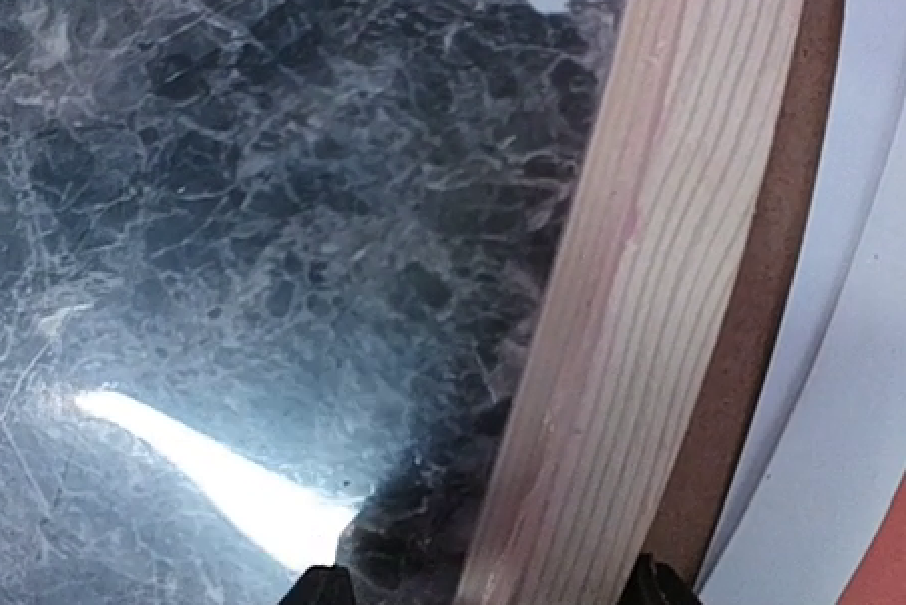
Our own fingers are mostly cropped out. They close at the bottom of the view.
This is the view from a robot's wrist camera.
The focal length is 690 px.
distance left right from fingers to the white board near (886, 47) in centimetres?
Right: 5.9 cm.
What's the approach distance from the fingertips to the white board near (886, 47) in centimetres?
3.0 cm.
